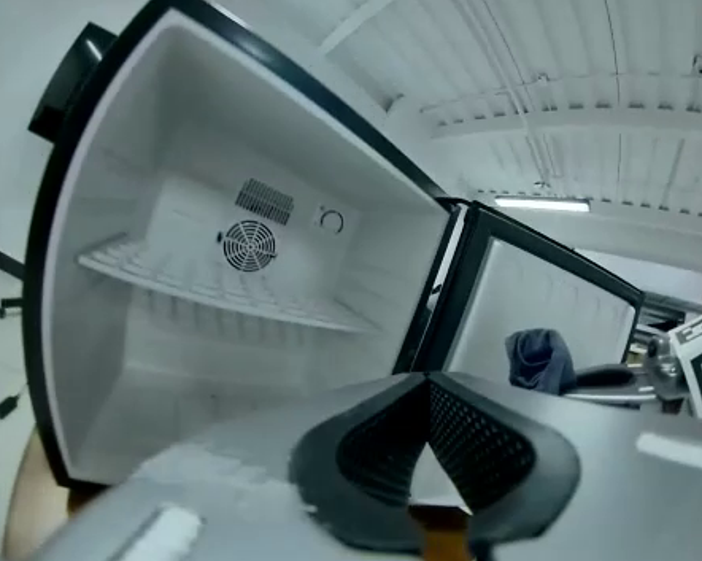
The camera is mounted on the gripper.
distance from camera to point (397, 102)?

2.12 meters

Point (302, 353) is how far from the camera?

0.50 meters

how far away is point (266, 302) from the camera in this shot

0.29 meters

Can you see whether point (458, 102) or point (432, 65) is farther from the camera?

Point (458, 102)

Find the distance between point (437, 304) and the camera.

0.29 meters

Tell me how far it is between point (397, 102) and point (458, 102).

0.66 meters

From the camera's point of view, is point (583, 248) more than 4 meters away?

No

